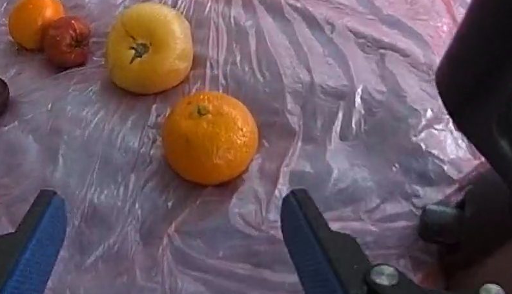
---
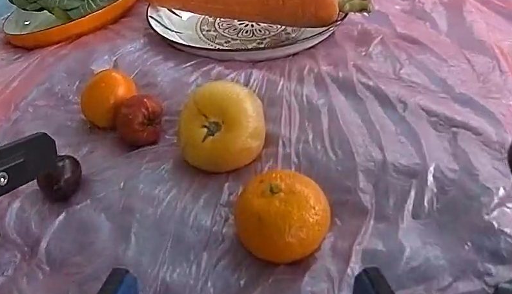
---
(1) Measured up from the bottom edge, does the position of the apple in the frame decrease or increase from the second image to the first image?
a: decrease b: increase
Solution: b
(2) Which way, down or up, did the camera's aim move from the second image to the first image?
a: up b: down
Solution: b
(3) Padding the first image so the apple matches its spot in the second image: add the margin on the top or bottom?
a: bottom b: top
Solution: b
